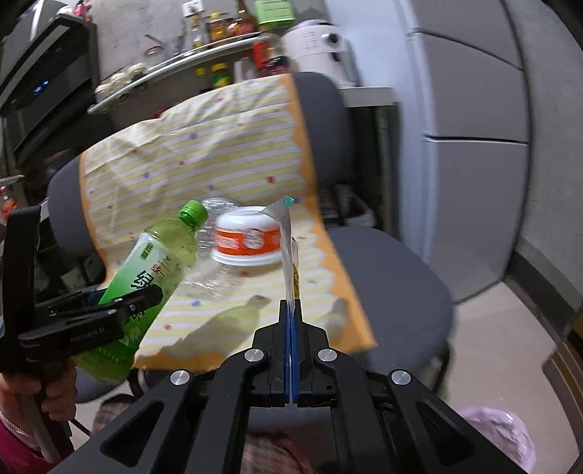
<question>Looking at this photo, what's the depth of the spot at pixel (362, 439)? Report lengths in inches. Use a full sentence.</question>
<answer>The camera's distance to the spot at pixel (362, 439) comes out to 1.6 inches.</answer>
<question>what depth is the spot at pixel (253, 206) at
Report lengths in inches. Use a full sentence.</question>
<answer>The range from the camera to the spot at pixel (253, 206) is 19.4 inches.</answer>
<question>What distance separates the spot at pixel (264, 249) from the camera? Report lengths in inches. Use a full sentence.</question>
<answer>Measured from the camera, the spot at pixel (264, 249) is 15.1 inches away.</answer>
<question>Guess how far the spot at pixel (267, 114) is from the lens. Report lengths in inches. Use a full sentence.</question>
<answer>The depth at the spot at pixel (267, 114) is 17.5 inches.</answer>
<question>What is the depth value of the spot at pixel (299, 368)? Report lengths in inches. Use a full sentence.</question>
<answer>The camera's distance to the spot at pixel (299, 368) comes out to 2.8 inches.</answer>
